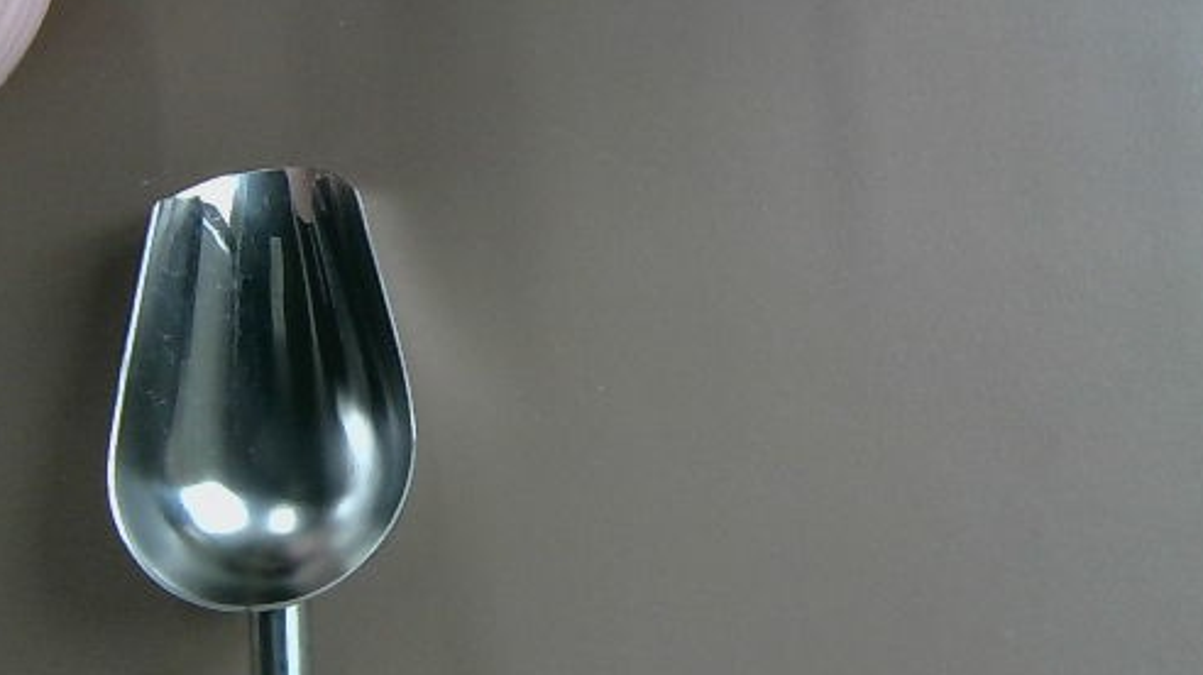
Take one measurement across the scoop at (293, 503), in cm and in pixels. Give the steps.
Real span ≈ 9.0 cm
Edge pixels: (108, 477), (394, 518)
Apparent span = √((394 − 108)² + (518 − 477)²) = 289 px
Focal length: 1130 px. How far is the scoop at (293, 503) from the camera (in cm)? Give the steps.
Depth = focal length × real span ÷ apparent span = 1130 × 9.0 ÷ 289 = 35.2 cm
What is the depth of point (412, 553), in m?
0.40
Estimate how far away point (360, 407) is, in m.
0.38
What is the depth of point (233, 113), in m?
0.40
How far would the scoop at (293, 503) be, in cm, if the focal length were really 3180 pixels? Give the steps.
Depth = focal length × real span ÷ apparent span = 3180 × 9.0 ÷ 289 = 99.0 cm
